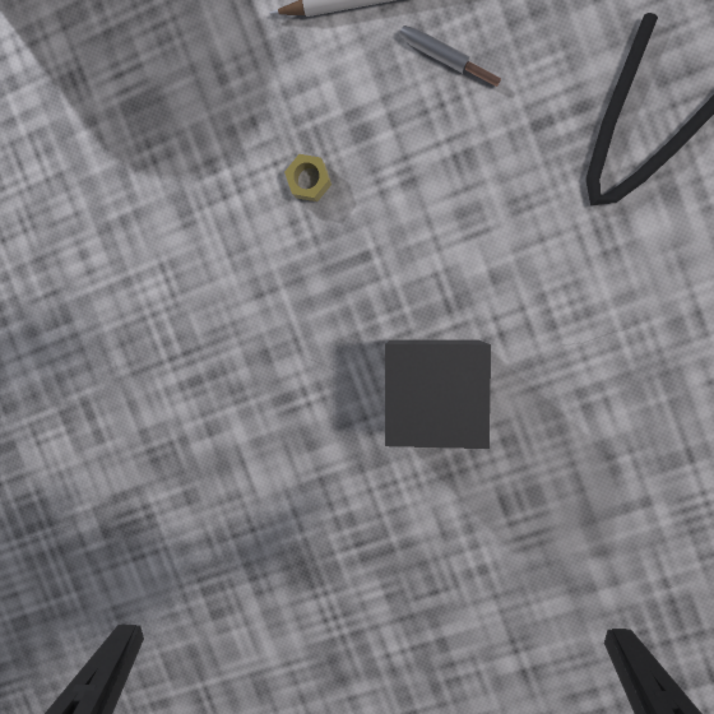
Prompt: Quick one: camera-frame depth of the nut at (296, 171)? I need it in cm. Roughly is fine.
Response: About 27 centimetres

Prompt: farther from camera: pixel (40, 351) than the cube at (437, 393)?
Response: Yes

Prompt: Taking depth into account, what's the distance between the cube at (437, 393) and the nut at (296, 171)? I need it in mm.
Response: About 129 millimetres

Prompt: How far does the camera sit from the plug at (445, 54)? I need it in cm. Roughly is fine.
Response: About 25 centimetres

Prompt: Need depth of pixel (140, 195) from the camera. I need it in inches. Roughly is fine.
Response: About 11 inches

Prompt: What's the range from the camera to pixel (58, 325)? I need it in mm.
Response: About 294 millimetres

